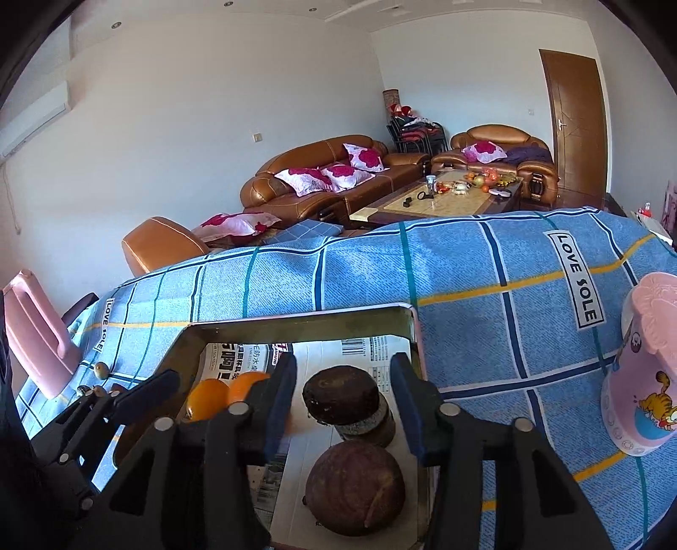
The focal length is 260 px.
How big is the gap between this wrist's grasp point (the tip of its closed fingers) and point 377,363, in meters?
0.065

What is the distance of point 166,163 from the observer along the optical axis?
167.2 cm

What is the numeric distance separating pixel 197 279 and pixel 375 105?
4202 mm

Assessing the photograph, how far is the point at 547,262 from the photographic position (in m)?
0.168

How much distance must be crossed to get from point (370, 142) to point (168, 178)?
242.9 centimetres

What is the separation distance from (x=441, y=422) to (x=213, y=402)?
0.501ft

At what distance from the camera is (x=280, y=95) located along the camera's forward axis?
2231mm

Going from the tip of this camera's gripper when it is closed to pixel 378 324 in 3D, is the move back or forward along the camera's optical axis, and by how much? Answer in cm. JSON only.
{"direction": "forward", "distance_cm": 5.7}

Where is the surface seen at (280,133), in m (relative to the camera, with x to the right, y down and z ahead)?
(-0.659, -1.714, 2.397)

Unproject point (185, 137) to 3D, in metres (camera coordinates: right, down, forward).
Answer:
(-1.390, -1.373, 1.716)

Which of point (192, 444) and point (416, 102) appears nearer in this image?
point (192, 444)

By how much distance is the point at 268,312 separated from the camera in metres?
0.234

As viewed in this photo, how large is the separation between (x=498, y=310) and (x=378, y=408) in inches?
4.92

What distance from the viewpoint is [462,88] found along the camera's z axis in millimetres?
2592

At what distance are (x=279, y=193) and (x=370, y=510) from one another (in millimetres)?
2341

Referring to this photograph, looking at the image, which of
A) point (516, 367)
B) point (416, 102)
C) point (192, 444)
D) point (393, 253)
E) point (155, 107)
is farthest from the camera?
point (416, 102)

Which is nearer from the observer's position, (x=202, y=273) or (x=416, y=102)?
(x=202, y=273)

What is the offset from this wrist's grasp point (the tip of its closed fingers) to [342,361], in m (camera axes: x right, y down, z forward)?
(0.000, 0.018, 0.066)

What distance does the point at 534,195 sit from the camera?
6.734 feet

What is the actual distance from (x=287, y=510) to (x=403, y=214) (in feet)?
4.380

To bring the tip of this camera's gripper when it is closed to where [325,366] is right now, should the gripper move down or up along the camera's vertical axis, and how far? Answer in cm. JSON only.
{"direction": "down", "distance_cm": 2.2}

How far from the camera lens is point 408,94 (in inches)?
124.06

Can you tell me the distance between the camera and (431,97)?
2.956 meters

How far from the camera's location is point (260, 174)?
2256mm

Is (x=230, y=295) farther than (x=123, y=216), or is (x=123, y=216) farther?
(x=123, y=216)

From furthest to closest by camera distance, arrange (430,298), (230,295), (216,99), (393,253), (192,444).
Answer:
(216,99), (230,295), (393,253), (430,298), (192,444)

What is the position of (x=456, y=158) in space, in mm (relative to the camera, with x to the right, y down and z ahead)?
(1366, -1568, 2575)
